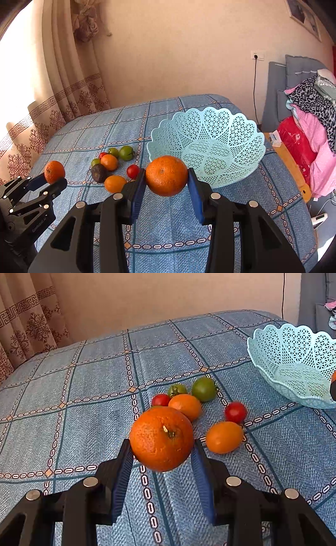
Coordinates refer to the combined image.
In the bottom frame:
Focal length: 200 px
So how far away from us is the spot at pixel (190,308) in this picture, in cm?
About 110 cm.
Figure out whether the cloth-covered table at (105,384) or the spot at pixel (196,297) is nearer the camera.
The cloth-covered table at (105,384).
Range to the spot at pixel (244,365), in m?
About 0.32 m.
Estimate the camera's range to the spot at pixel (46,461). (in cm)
About 23 cm.
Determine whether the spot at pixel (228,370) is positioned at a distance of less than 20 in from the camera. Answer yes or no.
Yes.
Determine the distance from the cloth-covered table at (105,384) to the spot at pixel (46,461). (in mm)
About 169 mm.
